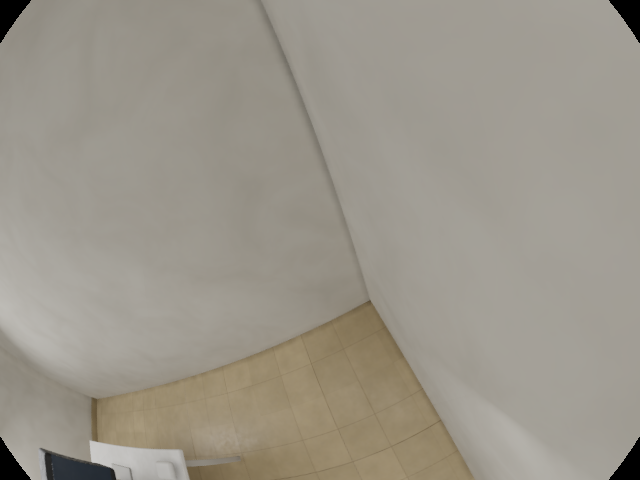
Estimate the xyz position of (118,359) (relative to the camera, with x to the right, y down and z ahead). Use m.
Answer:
(-1.918, 1.138, 1.323)

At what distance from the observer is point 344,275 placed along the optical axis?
1553 mm

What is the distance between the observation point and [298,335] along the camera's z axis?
190.8 centimetres

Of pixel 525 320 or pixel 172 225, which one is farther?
pixel 172 225

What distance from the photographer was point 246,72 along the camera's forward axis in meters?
0.621

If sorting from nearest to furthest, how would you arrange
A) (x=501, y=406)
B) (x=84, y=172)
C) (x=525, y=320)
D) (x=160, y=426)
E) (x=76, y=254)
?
1. (x=525, y=320)
2. (x=501, y=406)
3. (x=84, y=172)
4. (x=76, y=254)
5. (x=160, y=426)

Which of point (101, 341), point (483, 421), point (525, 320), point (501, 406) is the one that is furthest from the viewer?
point (101, 341)

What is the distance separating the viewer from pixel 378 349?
1612mm

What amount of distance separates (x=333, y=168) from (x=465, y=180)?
0.706m

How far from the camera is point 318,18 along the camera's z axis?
0.303 m

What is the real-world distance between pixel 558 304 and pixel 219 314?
1607 millimetres

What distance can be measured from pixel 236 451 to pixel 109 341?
4.670 ft

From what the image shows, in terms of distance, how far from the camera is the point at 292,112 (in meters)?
0.780

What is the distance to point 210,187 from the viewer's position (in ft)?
2.795

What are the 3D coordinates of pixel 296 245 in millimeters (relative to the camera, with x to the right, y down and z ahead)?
(-128, 30, 1224)

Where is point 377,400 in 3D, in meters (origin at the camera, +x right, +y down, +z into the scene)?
(0.424, 1.184, 1.341)

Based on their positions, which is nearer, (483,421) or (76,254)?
(483,421)

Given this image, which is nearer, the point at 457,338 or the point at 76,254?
the point at 457,338

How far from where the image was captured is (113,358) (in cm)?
129.2

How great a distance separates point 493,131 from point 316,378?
1.901 m

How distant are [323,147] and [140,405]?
137.82 inches

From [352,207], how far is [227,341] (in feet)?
4.839

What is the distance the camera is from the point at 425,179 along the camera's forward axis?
1.115 feet
